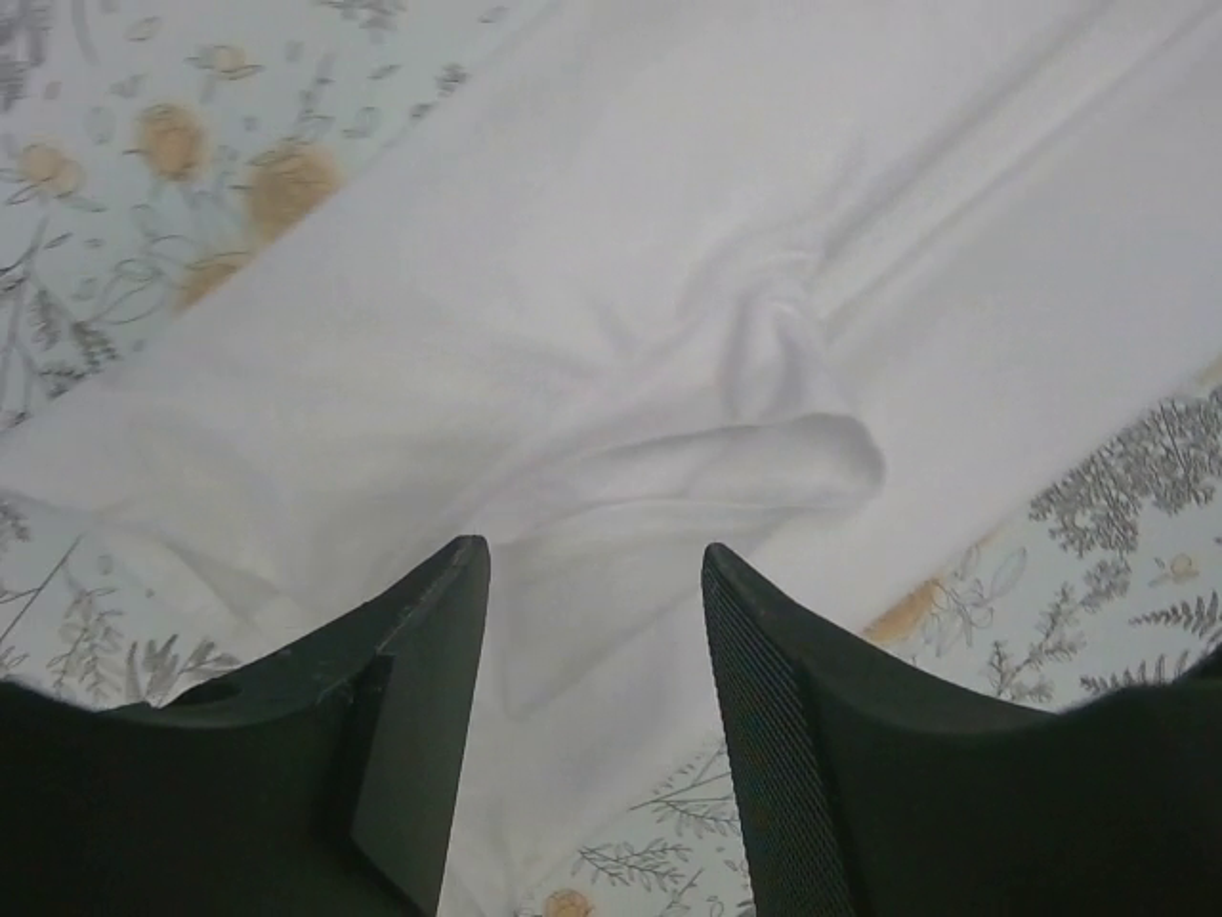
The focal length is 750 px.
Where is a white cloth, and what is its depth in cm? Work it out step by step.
Pixel: (541, 339)
Edges: (445, 108), (854, 622)
Apparent size = sqrt((854 - 445)^2 + (622 - 108)^2) = 657 px
Physical size ≈ 22.2 cm
Distance from the camera = focal length * physical size / apparent size = 750 * 22.2 / 657 = 25.3 cm
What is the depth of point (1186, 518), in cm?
27.4
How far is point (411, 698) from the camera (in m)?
0.097
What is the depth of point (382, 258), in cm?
23.4
